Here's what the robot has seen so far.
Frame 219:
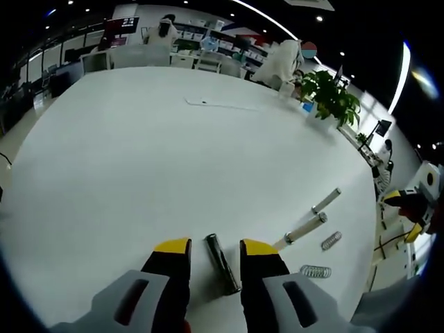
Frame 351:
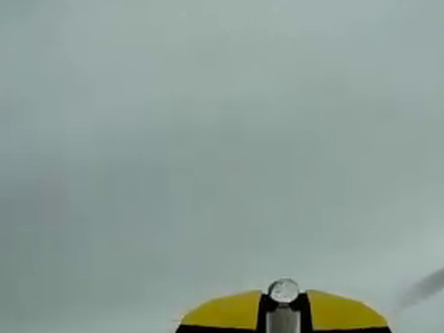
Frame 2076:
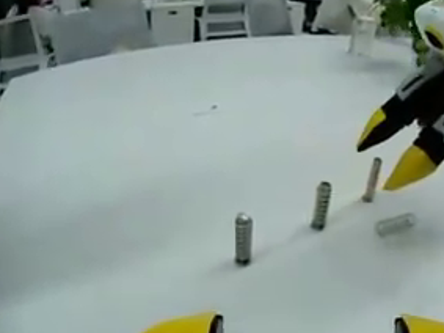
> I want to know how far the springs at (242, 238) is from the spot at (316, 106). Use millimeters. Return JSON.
{"estimate_mm": 428}
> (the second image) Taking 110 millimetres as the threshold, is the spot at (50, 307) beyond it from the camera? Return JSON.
{"estimate": true}
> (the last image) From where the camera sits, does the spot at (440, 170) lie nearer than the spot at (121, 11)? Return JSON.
{"estimate": true}
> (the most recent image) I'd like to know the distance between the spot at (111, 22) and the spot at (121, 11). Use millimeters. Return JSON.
{"estimate_mm": 80}
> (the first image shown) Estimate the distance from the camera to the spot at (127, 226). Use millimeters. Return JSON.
{"estimate_mm": 113}
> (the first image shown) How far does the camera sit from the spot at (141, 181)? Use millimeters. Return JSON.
{"estimate_mm": 151}
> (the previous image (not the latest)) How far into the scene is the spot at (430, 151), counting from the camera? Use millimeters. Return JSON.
{"estimate_mm": 217}
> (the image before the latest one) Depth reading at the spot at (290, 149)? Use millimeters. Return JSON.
{"estimate_mm": 221}
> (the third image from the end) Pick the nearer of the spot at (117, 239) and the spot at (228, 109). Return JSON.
{"estimate": "spot at (117, 239)"}
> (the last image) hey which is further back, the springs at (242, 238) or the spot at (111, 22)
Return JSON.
{"estimate": "spot at (111, 22)"}
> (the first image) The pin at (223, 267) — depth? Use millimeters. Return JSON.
{"estimate_mm": 107}
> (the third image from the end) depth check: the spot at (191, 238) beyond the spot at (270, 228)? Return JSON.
{"estimate": false}
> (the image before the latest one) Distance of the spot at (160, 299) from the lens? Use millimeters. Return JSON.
{"estimate_mm": 169}
